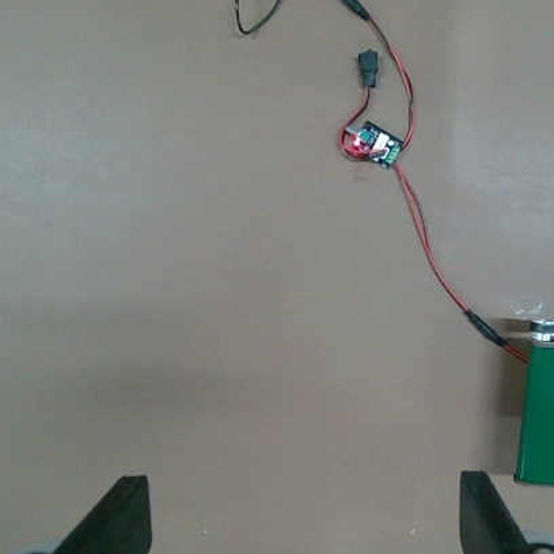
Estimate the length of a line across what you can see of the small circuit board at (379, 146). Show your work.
Actual size ≈ 5.0 cm
Opposite edges: (357, 133), (395, 155)
Size in pixels = √((395 - 357)² + (155 - 133)²) = 44 px
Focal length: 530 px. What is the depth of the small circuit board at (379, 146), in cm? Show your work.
Depth = focal length · actual size / size in pixels = 530 · 5.0 / 44 = 60.2 cm
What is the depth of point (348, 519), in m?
0.64
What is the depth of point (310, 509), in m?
0.63
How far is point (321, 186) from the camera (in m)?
0.60
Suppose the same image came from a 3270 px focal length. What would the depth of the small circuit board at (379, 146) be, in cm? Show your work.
Depth = focal length · actual size / size in pixels = 3270 · 5.0 / 44 = 371.6 cm
